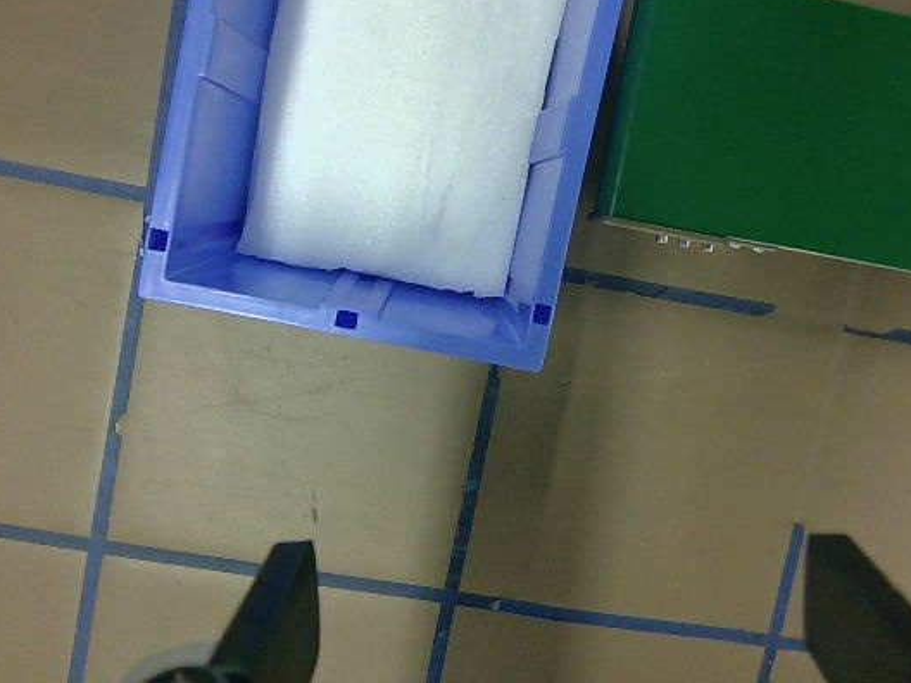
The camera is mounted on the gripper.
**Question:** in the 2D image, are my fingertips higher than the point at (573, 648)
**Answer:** yes

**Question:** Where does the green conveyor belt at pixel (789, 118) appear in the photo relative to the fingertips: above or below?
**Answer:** above

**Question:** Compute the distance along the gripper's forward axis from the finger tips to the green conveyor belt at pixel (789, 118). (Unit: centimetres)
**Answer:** 32.8

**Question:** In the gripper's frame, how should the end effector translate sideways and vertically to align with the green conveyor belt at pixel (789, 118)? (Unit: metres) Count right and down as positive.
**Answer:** (+0.160, -0.112)

